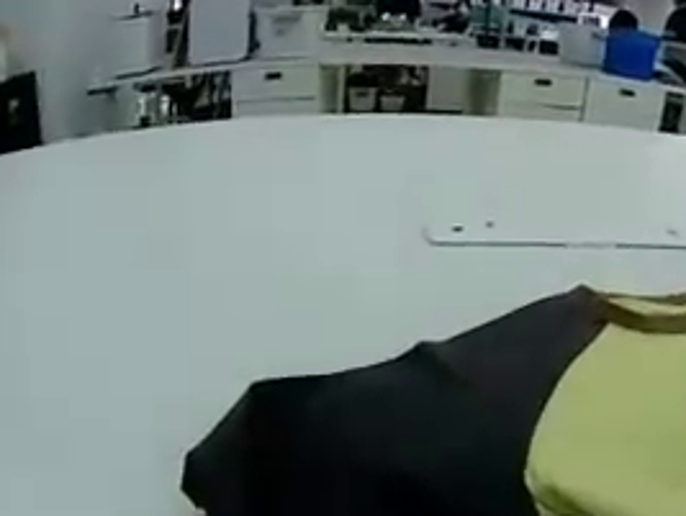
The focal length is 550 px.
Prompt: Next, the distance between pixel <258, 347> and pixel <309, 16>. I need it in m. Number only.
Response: 2.145

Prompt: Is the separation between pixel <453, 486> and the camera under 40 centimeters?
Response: Yes.

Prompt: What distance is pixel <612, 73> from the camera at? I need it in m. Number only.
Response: 2.270

